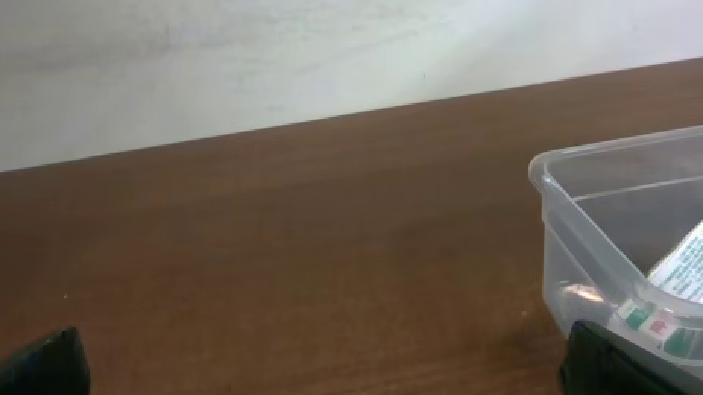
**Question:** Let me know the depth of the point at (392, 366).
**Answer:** Approximately 29.9 cm.

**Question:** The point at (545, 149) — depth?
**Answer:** Roughly 49.0 cm.

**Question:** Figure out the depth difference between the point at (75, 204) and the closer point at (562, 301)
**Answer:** My estimate is 21.2 cm.

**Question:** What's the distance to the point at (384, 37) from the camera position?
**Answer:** Roughly 57.1 cm from the viewpoint.

